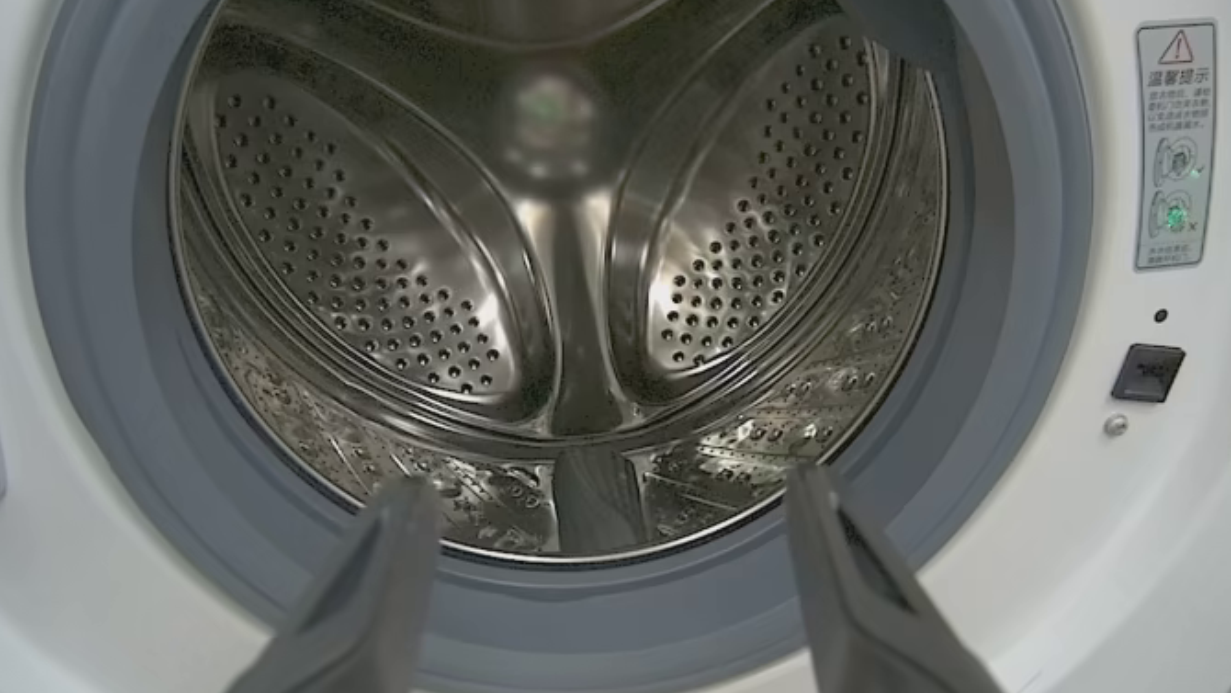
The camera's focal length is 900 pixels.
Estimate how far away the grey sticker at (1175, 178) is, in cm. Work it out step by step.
Physical size ≈ 8.3 cm
Edge pixels: (1175, 267), (1177, 23)
Size in pixels = √((1177 − 1175)² + (267 − 23)²) = 244 px
Depth = focal length × physical size / size in pixels = 900 × 8.3 / 244 = 30.6 cm
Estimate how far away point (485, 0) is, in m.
0.55
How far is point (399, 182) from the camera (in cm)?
60.3
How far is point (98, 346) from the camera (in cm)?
27.2
